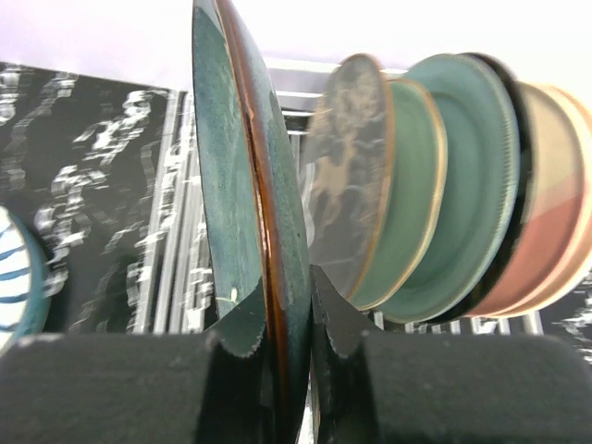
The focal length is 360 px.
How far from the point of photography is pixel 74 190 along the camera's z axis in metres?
0.401

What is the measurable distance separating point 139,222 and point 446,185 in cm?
31.4

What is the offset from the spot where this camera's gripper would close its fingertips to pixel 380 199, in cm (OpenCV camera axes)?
(4.9, -3.5, 6.3)

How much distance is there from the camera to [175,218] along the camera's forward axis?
403 mm

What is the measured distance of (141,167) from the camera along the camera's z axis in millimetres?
419

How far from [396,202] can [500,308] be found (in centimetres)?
11.9

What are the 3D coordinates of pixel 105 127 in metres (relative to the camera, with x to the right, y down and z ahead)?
(-0.233, -0.119, 0.432)

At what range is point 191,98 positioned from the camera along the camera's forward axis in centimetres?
45.9

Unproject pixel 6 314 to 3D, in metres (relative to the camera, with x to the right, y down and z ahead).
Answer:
(-0.263, 0.079, 0.321)

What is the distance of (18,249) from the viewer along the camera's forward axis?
334mm

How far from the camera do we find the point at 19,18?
0.386 m

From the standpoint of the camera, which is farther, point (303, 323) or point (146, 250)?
point (146, 250)

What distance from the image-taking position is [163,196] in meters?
0.410

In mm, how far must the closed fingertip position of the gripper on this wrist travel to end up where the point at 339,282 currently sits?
107

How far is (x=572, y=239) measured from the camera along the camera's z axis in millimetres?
239

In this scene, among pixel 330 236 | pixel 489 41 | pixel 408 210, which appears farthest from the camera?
pixel 489 41

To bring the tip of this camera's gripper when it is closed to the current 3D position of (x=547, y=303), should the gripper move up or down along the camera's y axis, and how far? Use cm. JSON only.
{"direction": "down", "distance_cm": 3.9}

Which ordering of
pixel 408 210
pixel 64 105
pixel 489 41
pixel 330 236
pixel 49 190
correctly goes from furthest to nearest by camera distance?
1. pixel 64 105
2. pixel 49 190
3. pixel 489 41
4. pixel 330 236
5. pixel 408 210

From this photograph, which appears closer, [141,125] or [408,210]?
[408,210]

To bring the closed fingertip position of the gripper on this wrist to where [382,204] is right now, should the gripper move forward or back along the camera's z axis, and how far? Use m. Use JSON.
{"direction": "forward", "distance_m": 0.061}

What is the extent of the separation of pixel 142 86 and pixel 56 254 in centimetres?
23.0

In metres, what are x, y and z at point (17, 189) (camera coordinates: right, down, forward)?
(-0.311, -0.040, 0.394)

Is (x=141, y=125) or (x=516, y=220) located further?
(x=141, y=125)

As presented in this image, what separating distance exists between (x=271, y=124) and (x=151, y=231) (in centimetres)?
33.6

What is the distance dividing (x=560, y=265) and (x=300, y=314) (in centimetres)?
22.7

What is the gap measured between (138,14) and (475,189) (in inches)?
14.18

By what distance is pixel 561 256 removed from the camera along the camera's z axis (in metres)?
0.242
